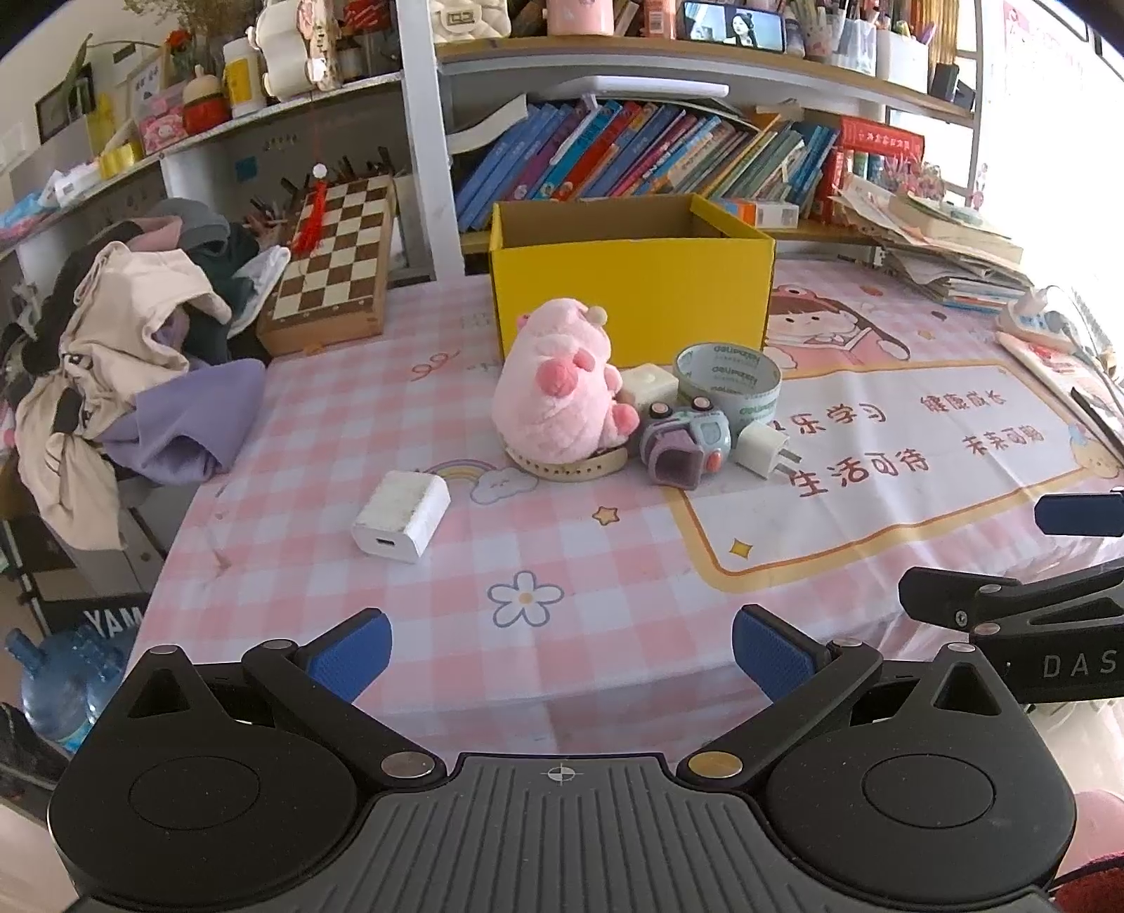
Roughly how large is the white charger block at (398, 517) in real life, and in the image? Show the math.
Physical size: about 5.7 cm
Edge pixels: (378, 556), (422, 472)
Size in the image = sqrt((422 - 378)^2 + (556 - 472)^2) = 95 px
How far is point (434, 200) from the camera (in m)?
0.589
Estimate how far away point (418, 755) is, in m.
0.061
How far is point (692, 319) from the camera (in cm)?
42.1
